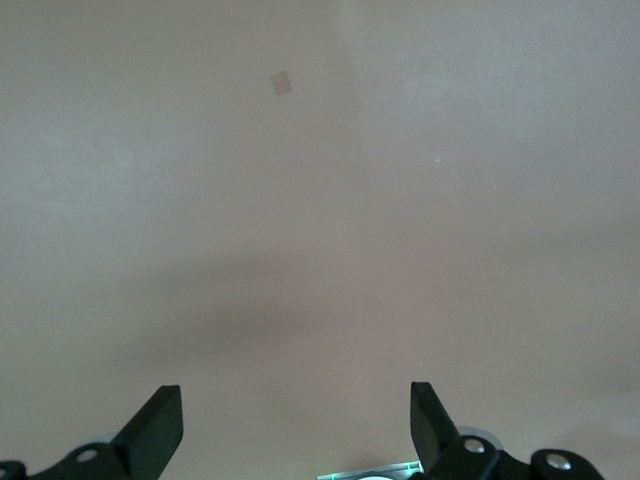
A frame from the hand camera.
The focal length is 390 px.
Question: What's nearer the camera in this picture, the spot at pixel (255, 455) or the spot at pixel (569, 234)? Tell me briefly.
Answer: Pretty sure it's the spot at pixel (569, 234).

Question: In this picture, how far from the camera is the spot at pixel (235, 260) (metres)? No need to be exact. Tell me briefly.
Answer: Around 0.59 meters.

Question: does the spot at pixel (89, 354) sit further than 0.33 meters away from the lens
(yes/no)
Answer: Yes

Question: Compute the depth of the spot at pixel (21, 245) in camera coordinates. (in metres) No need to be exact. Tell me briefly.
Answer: Approximately 0.60 meters.

